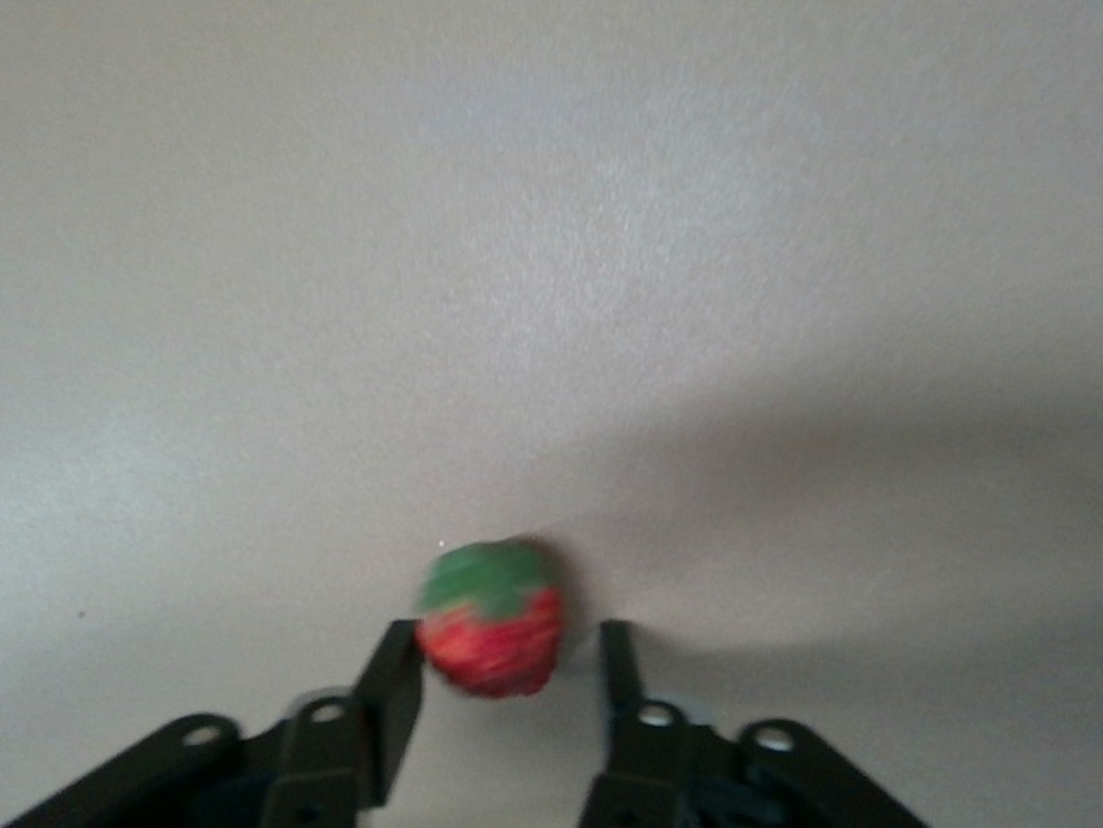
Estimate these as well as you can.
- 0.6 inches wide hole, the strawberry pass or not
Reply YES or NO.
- NO
